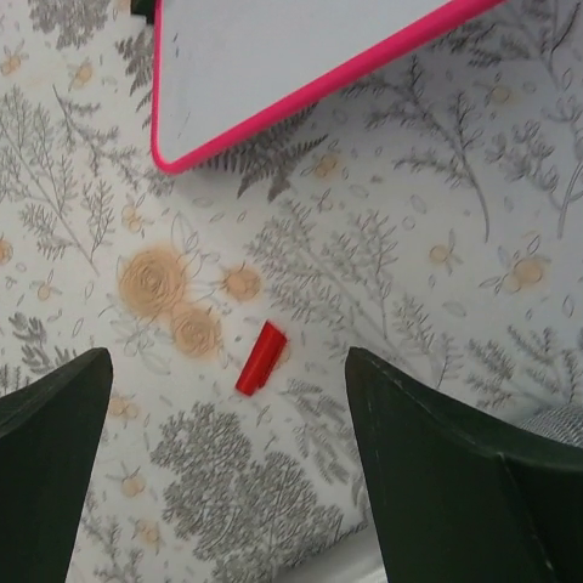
Measured against the claw, the red marker cap lies right.
The gap from the gripper tips to the whiteboard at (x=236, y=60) is around 13.9 cm.
The red marker cap lies ahead of the gripper tips, along the gripper axis, by 6.5 cm.
